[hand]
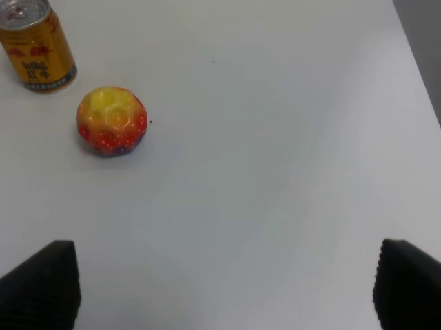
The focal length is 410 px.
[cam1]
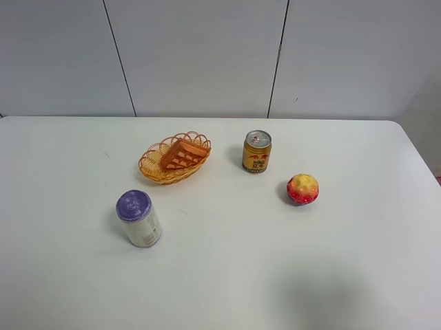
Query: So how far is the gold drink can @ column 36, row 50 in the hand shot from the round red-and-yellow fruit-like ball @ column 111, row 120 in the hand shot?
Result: About 10.7 cm apart.
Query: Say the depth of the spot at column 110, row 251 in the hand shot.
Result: The camera is 32.7 cm from the spot at column 110, row 251 in the hand shot.
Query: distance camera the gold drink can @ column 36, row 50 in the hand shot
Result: 37.8 cm, roughly.
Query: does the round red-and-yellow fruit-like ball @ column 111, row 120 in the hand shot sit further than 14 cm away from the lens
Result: yes
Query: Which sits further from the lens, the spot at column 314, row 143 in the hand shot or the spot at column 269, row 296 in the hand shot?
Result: I'd go with the spot at column 314, row 143 in the hand shot.
